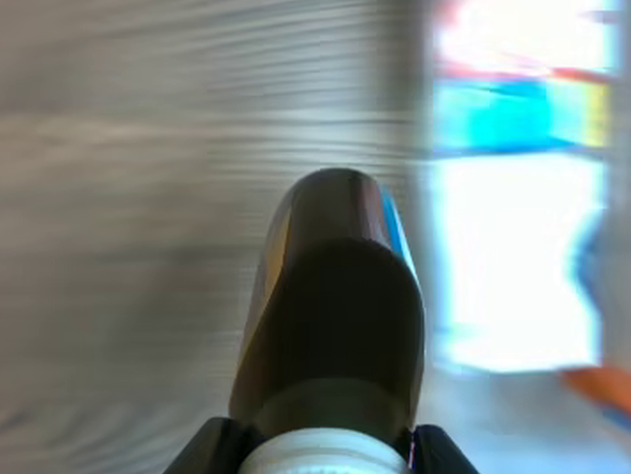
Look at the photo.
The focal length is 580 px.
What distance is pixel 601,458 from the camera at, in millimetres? About 363mm
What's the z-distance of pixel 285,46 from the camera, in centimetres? About 31.5cm
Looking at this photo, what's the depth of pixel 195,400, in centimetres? About 33.4cm
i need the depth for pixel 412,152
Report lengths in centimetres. About 32.8cm
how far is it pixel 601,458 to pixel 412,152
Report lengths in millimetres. About 233mm
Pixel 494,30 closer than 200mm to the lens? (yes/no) No
